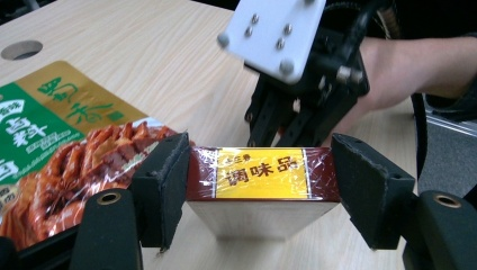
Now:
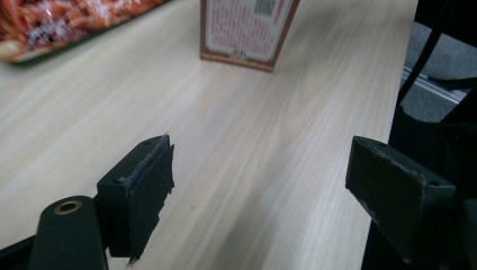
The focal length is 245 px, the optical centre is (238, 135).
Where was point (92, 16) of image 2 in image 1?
hidden
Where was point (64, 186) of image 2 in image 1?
out of view
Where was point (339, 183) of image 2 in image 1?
out of view
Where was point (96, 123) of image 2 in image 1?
out of view
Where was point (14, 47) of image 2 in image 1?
out of view
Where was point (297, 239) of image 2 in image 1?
out of view
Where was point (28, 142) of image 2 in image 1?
out of view
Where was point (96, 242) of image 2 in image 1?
on the gripper
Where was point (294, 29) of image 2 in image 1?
hidden
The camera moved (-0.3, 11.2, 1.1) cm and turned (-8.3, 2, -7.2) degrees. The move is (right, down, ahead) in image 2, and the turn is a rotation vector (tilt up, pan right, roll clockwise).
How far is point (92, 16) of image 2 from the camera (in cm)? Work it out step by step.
Match in image 1: hidden, so can't triangulate
Estimated depth ~ 18.8 cm
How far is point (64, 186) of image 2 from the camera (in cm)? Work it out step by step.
Match in image 1: out of view, so can't triangulate
Estimated depth ~ 13.3 cm
